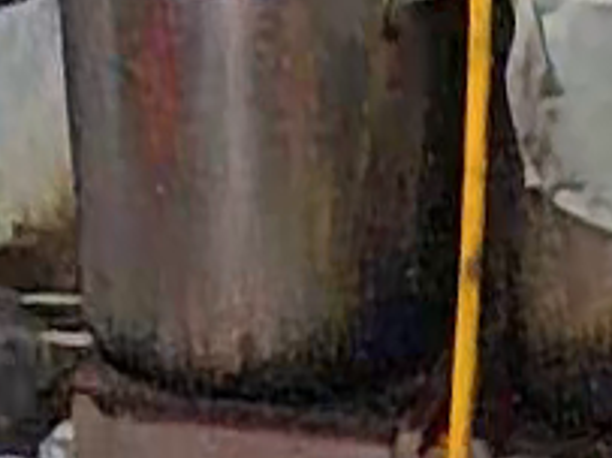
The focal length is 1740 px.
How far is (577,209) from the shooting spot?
275.0 cm

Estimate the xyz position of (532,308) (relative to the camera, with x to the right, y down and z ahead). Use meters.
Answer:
(0.380, 0.135, 2.927)

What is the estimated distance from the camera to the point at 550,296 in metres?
2.918

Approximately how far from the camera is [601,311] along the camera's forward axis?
2822mm

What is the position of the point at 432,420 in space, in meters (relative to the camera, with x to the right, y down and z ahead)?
(0.190, 0.289, 2.624)

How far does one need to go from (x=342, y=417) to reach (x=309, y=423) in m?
0.052

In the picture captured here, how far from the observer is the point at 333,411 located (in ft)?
8.823

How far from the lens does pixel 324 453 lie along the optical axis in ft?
8.522

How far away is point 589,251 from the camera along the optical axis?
273.7 cm

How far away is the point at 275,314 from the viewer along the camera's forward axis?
2771 millimetres

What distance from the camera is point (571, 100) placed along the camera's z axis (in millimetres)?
2625

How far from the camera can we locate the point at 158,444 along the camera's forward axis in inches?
106.29

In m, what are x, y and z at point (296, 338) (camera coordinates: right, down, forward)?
(-0.014, 0.172, 2.751)
